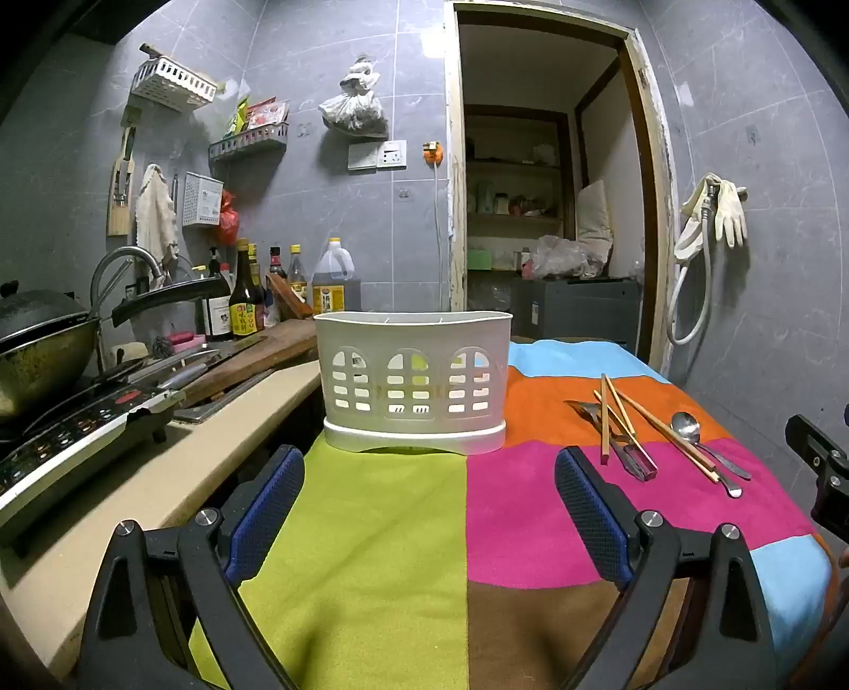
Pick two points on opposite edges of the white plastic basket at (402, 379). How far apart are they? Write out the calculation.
True size ≈ 17.4 cm
Edges: (322, 382), (505, 382)
Apparent size = 505 − 322 = 183 px
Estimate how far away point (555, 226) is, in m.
2.004
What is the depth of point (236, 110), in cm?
71.6
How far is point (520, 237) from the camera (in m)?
2.065
